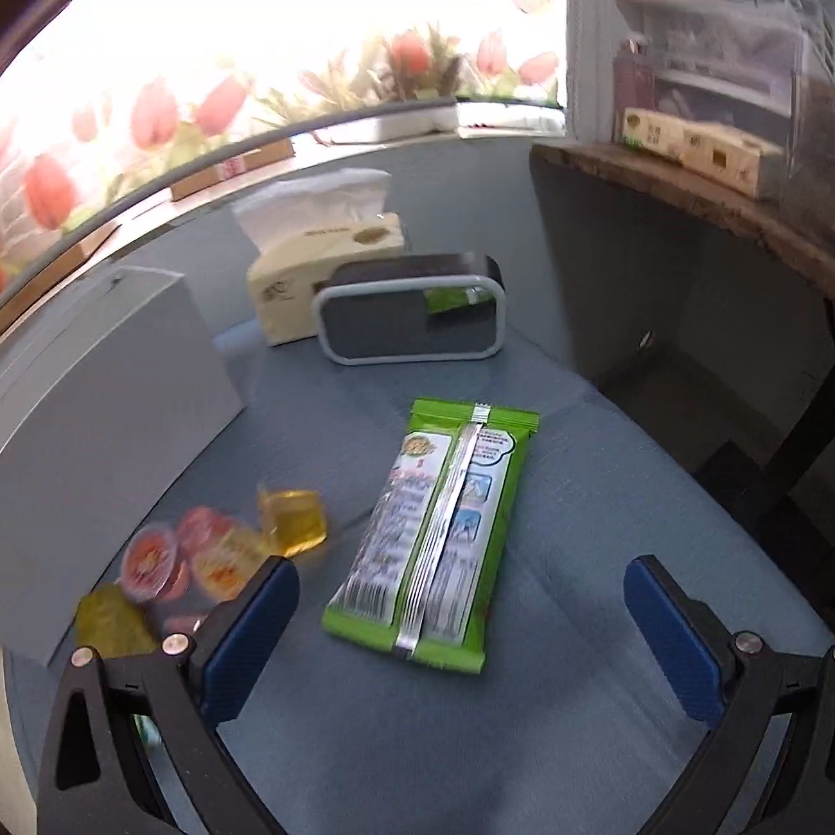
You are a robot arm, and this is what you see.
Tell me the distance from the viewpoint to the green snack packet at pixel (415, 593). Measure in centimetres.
16 centimetres

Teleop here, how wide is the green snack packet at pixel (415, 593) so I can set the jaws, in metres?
0.07 metres

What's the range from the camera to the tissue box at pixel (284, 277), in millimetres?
275 millimetres

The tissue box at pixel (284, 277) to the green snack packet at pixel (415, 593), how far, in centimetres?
26 centimetres

